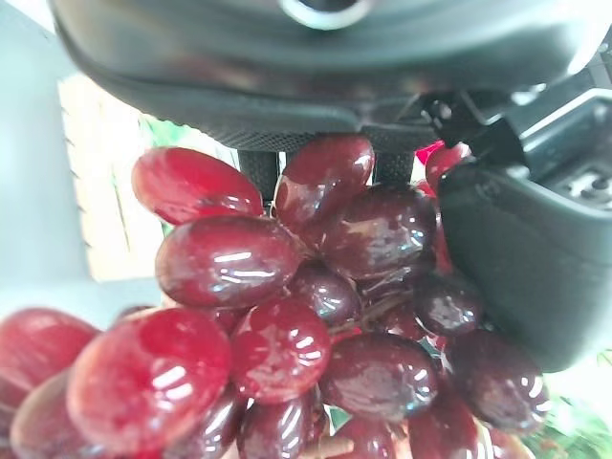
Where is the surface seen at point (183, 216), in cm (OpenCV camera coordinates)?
(-2.9, -0.5, 6.1)

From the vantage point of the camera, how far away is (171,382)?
4.7cm

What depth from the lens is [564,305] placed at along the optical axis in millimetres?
51

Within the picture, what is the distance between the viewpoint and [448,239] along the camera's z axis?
0.211ft

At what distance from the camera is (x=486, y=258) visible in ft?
0.19

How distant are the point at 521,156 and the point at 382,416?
5.6cm

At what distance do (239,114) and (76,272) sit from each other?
60.5cm

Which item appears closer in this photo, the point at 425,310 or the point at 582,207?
the point at 582,207

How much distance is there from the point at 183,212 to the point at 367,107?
0.138 feet

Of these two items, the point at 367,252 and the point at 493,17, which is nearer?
the point at 493,17

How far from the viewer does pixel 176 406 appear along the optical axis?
49 millimetres

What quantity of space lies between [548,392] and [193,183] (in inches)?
3.42

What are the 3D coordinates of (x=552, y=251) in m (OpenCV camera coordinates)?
(0.038, 0.002, 0.048)

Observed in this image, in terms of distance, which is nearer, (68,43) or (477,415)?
(68,43)

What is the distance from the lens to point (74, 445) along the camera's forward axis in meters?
0.05

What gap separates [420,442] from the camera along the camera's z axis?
6.3 cm

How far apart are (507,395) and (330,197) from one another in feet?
0.18

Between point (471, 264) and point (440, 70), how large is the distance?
39mm

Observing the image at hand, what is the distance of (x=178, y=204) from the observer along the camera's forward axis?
0.198 feet

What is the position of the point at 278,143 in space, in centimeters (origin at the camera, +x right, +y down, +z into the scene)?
(-1.0, -2.3, 7.1)

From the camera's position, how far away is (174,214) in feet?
0.20
